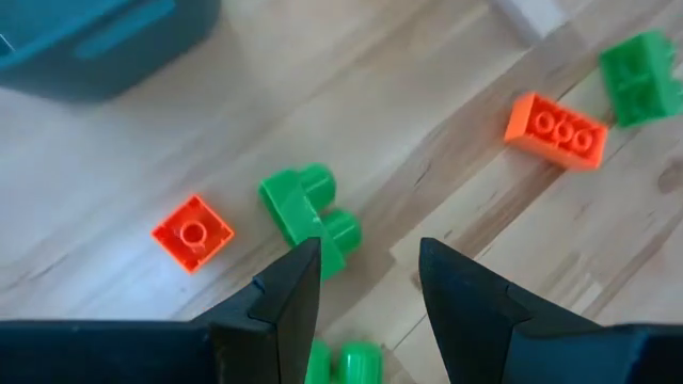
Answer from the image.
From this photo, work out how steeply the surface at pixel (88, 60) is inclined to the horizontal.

82 deg.

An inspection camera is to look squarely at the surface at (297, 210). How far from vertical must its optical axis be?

3 deg.

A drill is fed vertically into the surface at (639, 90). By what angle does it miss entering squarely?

83 deg.

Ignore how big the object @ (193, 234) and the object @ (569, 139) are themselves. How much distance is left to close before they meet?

7.4 in.

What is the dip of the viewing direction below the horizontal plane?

78 deg.

